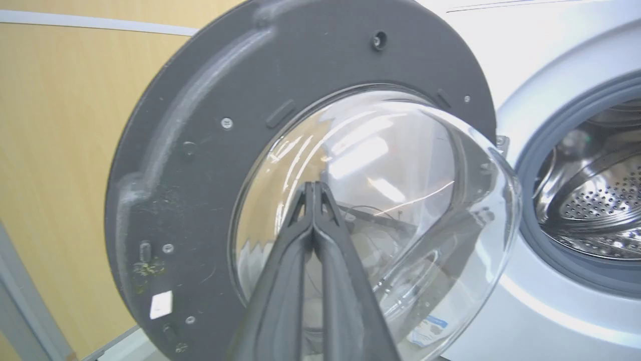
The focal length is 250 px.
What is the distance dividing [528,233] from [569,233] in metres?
0.064

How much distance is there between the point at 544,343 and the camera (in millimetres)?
413

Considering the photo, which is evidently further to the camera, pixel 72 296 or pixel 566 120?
pixel 72 296

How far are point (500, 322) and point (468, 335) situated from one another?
0.074m

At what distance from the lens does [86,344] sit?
50.1cm

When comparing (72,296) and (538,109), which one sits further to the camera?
(72,296)

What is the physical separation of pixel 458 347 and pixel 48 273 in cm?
83.3

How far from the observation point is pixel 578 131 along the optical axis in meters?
0.335

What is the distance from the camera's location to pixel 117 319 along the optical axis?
1.806ft

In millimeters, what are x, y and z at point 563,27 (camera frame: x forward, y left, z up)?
(290, -315, 189)

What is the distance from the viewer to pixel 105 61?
45.5 centimetres

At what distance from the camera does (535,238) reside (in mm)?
391

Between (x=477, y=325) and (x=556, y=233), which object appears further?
(x=477, y=325)

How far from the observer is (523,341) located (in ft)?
1.419

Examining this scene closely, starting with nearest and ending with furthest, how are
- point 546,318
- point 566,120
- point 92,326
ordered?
point 566,120 → point 546,318 → point 92,326

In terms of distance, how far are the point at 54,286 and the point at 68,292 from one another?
30 millimetres

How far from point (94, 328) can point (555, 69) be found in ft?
3.180

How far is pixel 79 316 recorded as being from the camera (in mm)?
479

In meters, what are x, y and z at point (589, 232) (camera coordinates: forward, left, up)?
(0.368, -0.438, -0.093)

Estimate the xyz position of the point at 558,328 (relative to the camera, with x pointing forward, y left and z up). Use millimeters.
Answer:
(392, -415, -265)

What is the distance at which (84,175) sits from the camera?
462mm

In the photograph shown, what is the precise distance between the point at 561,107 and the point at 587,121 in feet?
0.144

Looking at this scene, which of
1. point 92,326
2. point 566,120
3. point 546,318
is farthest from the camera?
point 92,326
